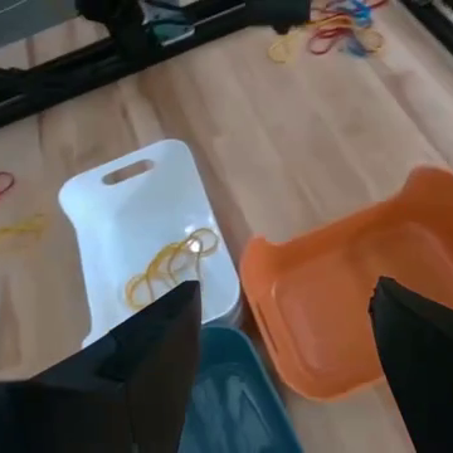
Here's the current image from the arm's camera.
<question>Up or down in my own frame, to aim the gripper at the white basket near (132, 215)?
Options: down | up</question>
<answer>down</answer>
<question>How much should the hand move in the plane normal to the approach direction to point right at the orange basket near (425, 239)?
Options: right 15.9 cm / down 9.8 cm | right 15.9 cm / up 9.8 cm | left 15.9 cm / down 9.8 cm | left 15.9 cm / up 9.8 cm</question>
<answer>right 15.9 cm / down 9.8 cm</answer>
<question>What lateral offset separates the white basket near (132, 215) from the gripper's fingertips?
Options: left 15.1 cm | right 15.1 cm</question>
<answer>left 15.1 cm</answer>
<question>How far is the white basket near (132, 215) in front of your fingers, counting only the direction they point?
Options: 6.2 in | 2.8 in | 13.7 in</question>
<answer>13.7 in</answer>
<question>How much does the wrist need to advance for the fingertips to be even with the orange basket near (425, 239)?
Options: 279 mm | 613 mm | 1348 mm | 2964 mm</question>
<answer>279 mm</answer>
